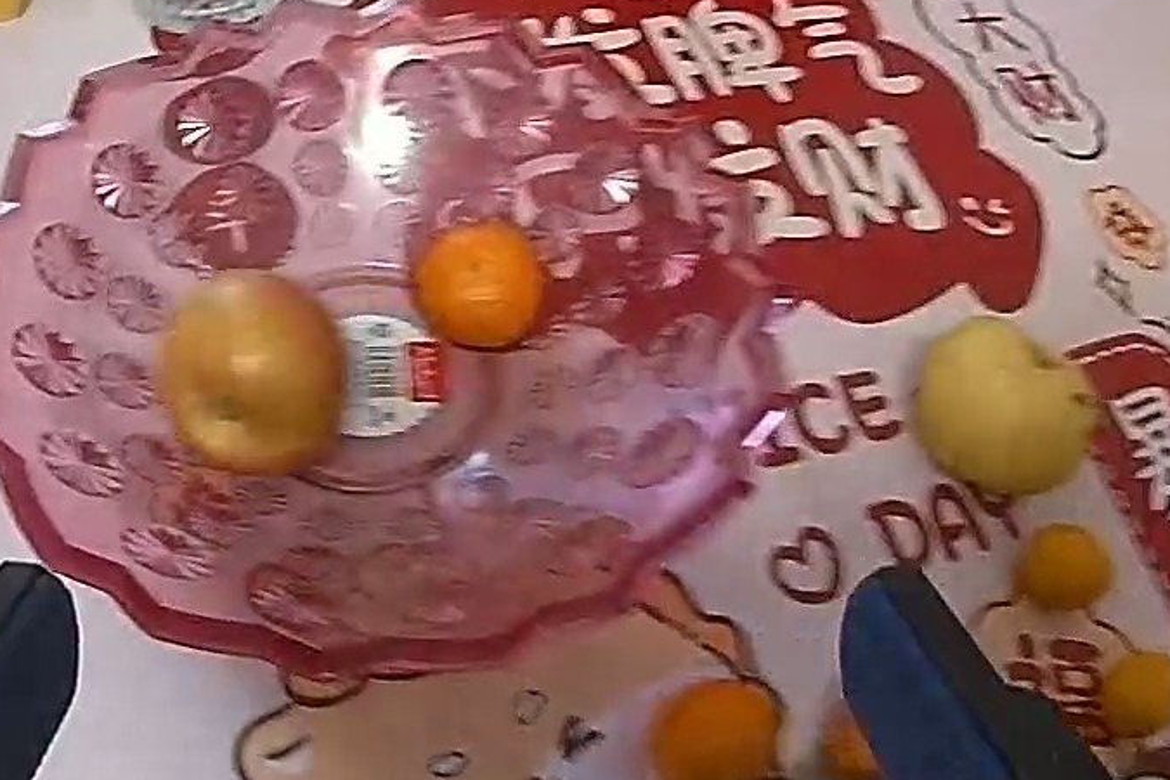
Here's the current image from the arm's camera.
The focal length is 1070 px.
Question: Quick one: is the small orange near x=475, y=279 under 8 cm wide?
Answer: yes

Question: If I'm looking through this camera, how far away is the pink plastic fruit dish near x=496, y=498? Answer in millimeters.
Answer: 353

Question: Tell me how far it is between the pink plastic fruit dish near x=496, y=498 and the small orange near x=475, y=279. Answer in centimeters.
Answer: 7.8

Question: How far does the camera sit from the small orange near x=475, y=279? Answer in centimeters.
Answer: 38.0

